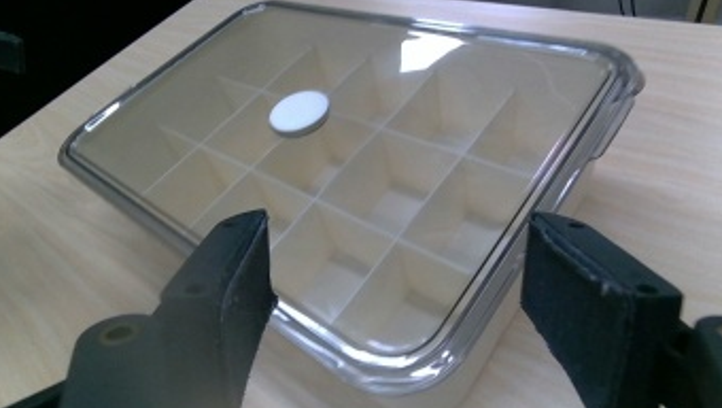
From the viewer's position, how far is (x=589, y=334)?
75mm

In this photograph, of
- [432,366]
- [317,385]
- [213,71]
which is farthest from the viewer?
[213,71]

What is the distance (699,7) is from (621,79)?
4.516 feet

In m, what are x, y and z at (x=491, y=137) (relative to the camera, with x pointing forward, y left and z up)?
(0.277, -0.078, 0.040)

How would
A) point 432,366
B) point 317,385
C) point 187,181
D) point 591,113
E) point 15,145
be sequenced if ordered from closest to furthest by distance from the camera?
point 432,366, point 591,113, point 317,385, point 187,181, point 15,145

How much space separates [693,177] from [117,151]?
1.200ft

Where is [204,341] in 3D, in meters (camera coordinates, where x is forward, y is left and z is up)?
(0.070, 0.024, -0.021)

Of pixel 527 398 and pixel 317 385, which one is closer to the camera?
pixel 527 398

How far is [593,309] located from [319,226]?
202 mm

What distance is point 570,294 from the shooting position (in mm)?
80

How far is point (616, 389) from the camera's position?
69 mm

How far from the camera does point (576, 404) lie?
0.204m

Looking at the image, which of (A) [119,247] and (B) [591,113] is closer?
(B) [591,113]

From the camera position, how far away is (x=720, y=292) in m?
0.221

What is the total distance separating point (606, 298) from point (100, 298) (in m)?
0.335

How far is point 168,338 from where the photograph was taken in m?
0.069

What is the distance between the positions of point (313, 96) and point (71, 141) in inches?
6.59

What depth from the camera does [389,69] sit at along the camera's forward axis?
0.334 metres

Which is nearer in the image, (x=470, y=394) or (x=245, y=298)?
(x=245, y=298)

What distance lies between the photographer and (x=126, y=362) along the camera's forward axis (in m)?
0.061

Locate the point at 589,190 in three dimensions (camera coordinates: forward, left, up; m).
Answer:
(0.277, -0.137, 0.008)

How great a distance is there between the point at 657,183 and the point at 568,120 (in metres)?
0.064

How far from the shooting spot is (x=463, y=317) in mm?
155
